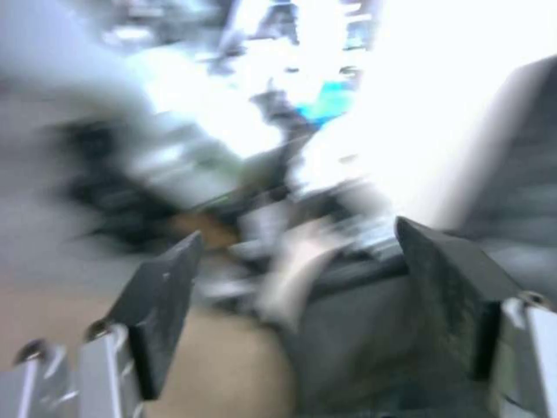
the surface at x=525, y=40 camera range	0.469 meters
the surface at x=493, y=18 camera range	0.516 meters
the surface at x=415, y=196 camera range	0.571 meters
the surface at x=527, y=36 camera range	0.468 meters
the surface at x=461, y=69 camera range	0.545 meters
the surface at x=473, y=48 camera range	0.534 meters
